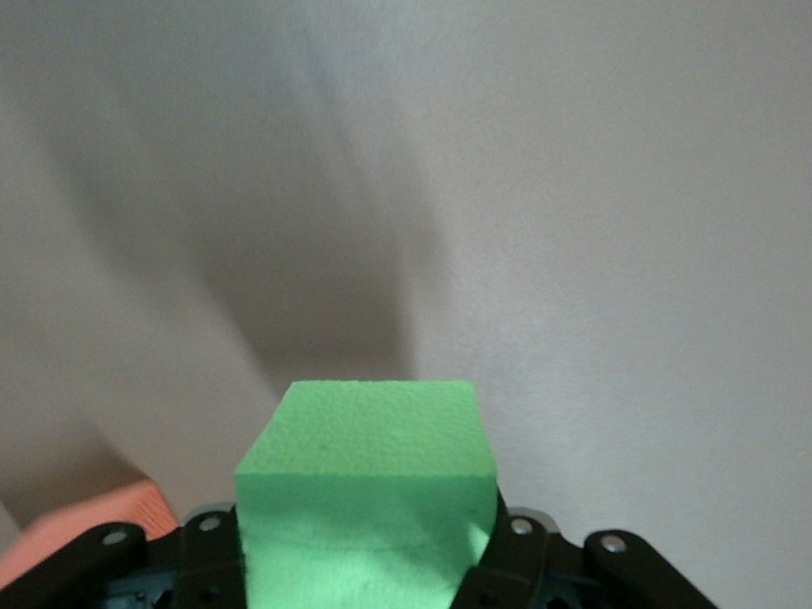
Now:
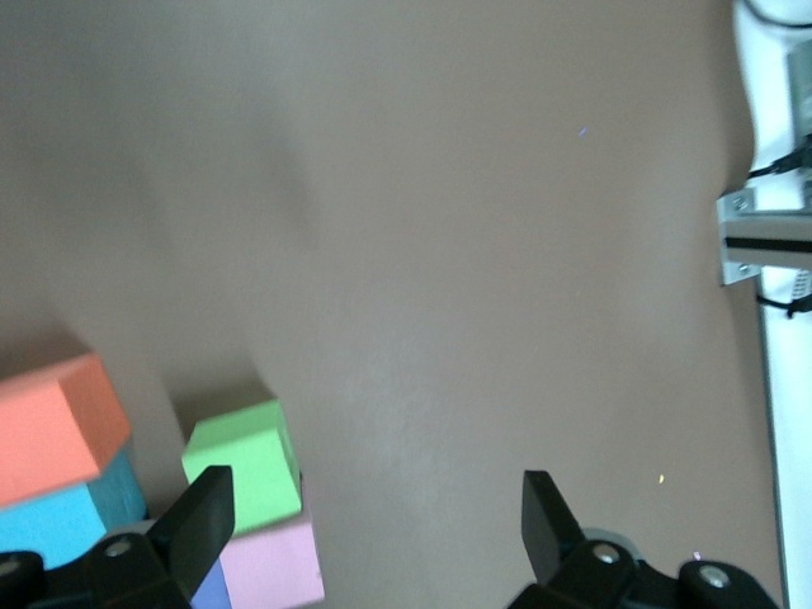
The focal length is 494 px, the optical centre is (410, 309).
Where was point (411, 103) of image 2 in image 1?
[593, 74]
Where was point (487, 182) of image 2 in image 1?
[726, 196]
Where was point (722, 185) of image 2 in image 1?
out of view
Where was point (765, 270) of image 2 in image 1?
out of view
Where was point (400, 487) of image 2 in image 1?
out of view
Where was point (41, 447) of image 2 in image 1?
out of view
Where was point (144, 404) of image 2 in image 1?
hidden
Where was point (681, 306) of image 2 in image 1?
out of view
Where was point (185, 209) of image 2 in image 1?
[245, 284]
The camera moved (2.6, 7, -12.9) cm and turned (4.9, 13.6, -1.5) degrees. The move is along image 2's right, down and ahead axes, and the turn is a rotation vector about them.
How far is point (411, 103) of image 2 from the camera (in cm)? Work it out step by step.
Same point in image 1: (593, 74)
Lens distortion: small
Corrected for the turn = (593, 74) rotated by (-4.9, -13.6, 1.5) degrees = (469, 138)
Shift in x = 469 - 411 = 58 px
Pixels from centre = 469 - 410 = 59 px
Depth = (focal length * move right - pixels from centre * move ahead) / shift = (494 * 2.6 - 59 * (-12.9)) / 58 = (1284.4 - (-761.1)) / 58 = 2045.5 / 58 = 35.3 cm
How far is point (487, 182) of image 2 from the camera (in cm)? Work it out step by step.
Same point in image 1: (726, 196)
Lens distortion: small
Corrected for the turn = (726, 196) rotated by (-4.9, -13.6, 1.5) degrees = (579, 255)
Shift in x = 579 - 487 = 92 px
Pixels from centre = 579 - 410 = 169 px
Depth = (focal length * move right - pixels from centre * move ahead) / shift = (494 * 2.6 - 169 * (-12.9)) / 92 = (1284.4 - (-2180.1)) / 92 = 3464.5 / 92 = 37.7 cm
